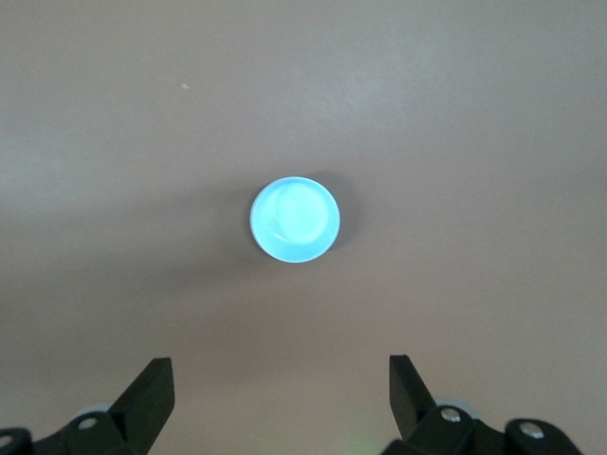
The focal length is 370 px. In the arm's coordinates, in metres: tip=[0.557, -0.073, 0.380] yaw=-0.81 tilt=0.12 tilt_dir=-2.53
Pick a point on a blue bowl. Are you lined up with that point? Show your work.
Blue bowl: at (294, 210)
Where the gripper would land: (300, 209)
Gap right in the image: about -0.009 m
Gap up in the image: about -0.002 m
Image right, in the arm's axes = (cos(yaw), sin(yaw)) = (cos(-0.81), sin(-0.81)) = (0.689, -0.724)
Image up, in the arm's axes = (-sin(yaw), cos(yaw)) = (0.724, 0.689)
Move = gap right * image right + gap up * image up = -0.009 * (0.689, -0.724) + (-0.002) * (0.724, 0.689) = (-0.008, 0.005) m
New position = tip + move = (0.557, -0.073) + (-0.008, 0.005) = (0.549, -0.068) m
Length of the move = sqrt((-0.008)^2 + 0.005^2) = 0.009 m
Lined up (within 0.02 m)? 0.009 < 0.02, so yes
